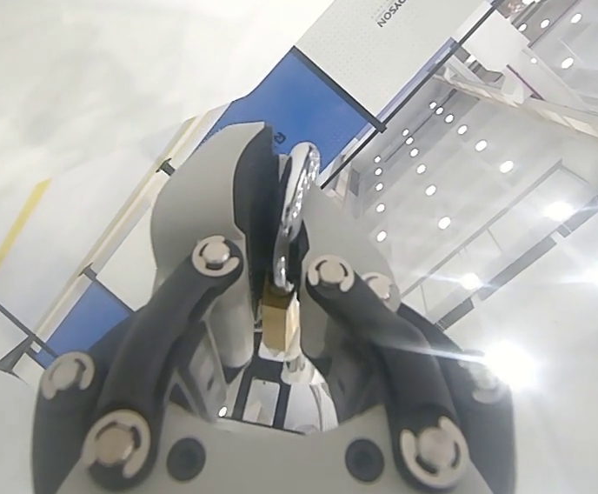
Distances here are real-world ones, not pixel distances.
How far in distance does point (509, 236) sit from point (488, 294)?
854mm

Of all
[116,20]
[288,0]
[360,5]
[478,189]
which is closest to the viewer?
[116,20]

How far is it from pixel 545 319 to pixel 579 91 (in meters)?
3.145

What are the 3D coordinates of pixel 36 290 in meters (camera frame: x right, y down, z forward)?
(-2.348, 0.404, 3.667)

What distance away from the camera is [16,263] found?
261.6 cm

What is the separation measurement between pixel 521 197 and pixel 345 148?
3.737 metres

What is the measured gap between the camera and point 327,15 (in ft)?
9.118

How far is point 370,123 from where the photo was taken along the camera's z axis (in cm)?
310.4

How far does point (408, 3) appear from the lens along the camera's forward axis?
8.704 ft

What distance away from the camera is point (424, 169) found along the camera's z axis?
24.738ft

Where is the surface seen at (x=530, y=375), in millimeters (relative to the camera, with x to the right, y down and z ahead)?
(2700, 1483, 5171)

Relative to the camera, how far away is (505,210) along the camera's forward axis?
5961mm

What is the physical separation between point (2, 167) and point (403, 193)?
7740 mm

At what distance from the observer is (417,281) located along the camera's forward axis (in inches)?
265.30

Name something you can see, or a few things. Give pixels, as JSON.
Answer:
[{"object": "lock", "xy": [280, 320]}]

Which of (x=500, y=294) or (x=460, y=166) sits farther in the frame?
(x=460, y=166)

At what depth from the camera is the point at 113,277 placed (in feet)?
15.582

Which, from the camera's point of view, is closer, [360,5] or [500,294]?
[360,5]
